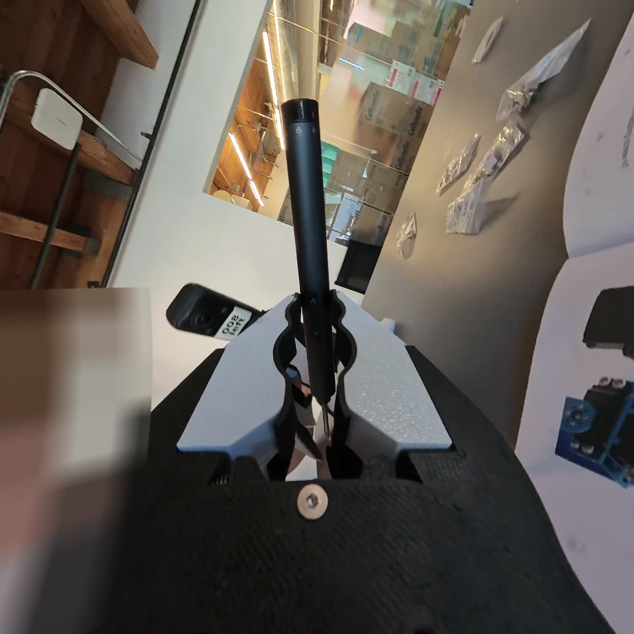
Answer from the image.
I want to know how far the point at (331, 114) is from the camera. Answer in cm.
The point at (331, 114) sits about 255.1 cm away.
What distance separates the slim black electric screwdriver at (305, 205) from the point at (412, 179), in cm?
About 45.9 cm.
What is the depth value of the slim black electric screwdriver at (305, 205), in cm?
Looks like 12.4 cm.
